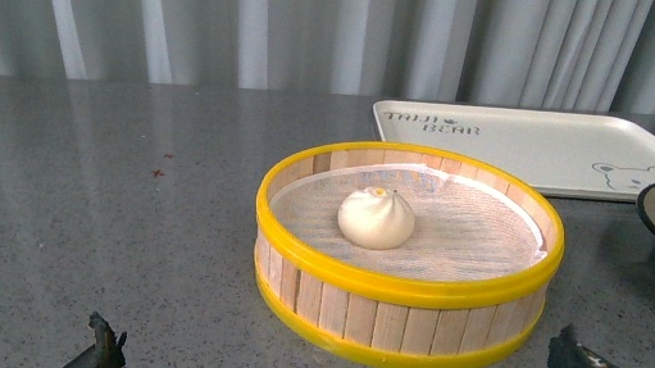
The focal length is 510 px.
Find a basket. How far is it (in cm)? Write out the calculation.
Position in the image: (406, 323)
Endpoints: (258, 228), (547, 286)
Size in the image = √((547 - 258)² + (286 - 228)²) = 295 px
True size ≈ 18.4 cm
Depth = focal length × true size / size in the image = 510 × 18.4 / 295 = 31.8 cm
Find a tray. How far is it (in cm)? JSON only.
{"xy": [597, 153], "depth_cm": 66.2}
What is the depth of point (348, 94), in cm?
81.9
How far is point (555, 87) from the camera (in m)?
0.79
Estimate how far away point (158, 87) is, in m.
0.80
